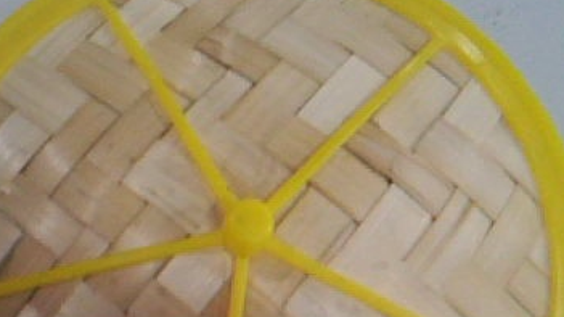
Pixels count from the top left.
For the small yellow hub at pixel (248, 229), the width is 1.4 cm.
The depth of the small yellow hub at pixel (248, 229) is 22.1 cm.
